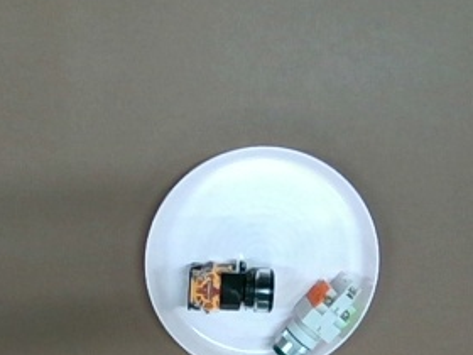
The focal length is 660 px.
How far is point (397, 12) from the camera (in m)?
0.50
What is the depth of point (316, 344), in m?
0.52
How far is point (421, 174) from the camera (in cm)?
52.1
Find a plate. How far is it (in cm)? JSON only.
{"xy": [264, 205], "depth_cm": 52.1}
